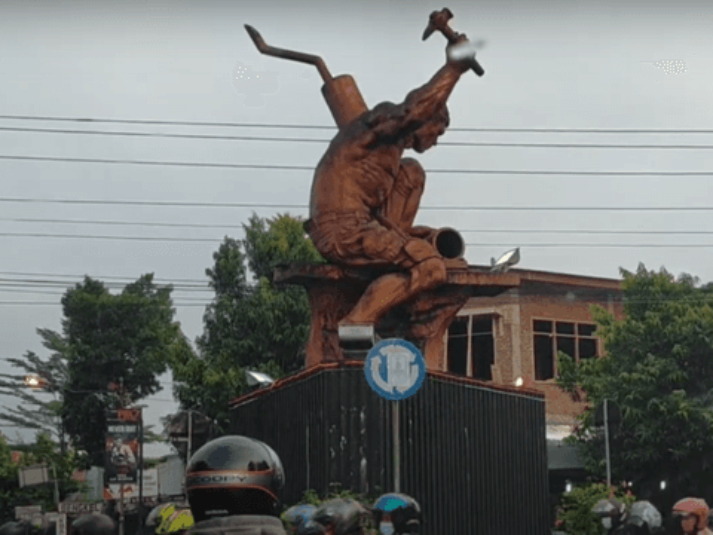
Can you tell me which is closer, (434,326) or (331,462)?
(331,462)

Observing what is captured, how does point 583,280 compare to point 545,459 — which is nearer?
point 545,459

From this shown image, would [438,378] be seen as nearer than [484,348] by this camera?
Yes

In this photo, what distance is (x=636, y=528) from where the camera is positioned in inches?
478

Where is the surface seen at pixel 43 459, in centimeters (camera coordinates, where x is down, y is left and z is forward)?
(591, 960, 3533)

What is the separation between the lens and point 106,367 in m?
39.4

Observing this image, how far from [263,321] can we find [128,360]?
14.7 metres

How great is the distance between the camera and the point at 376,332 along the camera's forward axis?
1517 centimetres

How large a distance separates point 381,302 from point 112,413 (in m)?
12.6

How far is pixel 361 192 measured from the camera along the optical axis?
14562mm

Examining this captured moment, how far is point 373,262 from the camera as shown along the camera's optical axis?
1465 cm

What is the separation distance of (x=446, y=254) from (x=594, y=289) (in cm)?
2341

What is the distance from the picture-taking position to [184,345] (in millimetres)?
27533

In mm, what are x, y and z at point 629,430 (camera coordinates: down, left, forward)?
(3884, -6508, 27356)

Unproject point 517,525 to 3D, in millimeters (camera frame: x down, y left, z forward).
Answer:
(3059, -1913, 13611)

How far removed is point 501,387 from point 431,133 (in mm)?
3406

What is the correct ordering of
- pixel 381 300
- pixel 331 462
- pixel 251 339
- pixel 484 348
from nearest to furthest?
pixel 331 462, pixel 381 300, pixel 251 339, pixel 484 348

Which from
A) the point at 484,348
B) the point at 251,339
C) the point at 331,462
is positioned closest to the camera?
the point at 331,462

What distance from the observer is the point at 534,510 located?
1397cm

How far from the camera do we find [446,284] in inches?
594

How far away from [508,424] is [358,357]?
228 cm

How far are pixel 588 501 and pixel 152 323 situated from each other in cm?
2783

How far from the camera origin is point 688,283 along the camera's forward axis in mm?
29887
